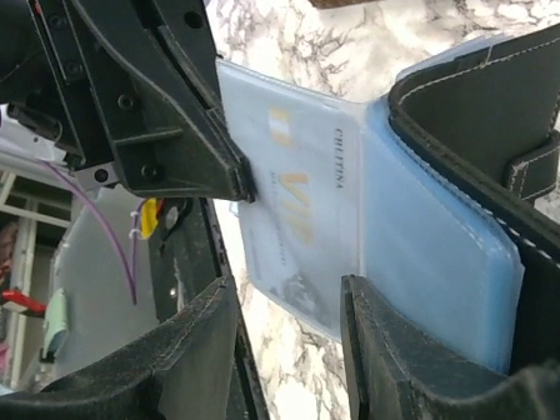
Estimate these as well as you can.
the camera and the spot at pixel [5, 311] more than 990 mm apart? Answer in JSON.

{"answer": true}

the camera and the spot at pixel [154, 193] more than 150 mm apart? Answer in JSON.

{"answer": true}

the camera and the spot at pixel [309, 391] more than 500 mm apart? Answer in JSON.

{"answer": false}

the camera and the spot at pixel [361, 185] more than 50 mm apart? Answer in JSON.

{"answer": true}

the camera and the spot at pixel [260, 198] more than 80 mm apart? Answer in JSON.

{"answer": true}

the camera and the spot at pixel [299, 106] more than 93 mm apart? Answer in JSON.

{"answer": true}

